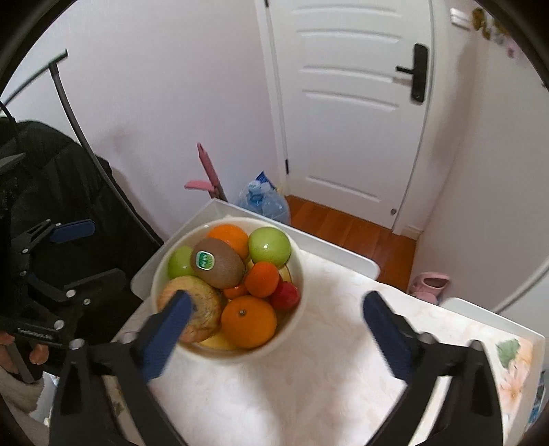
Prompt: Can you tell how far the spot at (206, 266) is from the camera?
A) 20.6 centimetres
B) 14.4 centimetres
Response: A)

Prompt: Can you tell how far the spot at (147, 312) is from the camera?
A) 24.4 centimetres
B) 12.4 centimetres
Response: A)

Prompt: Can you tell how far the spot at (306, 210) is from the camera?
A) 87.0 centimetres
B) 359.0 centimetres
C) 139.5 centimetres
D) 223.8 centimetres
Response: C)

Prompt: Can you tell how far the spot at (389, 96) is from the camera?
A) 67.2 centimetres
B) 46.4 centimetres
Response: A)

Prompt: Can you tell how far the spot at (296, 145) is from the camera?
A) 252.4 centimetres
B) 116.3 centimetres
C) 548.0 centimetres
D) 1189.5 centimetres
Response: B)

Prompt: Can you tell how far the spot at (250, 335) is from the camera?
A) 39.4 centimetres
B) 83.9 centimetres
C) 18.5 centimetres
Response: C)

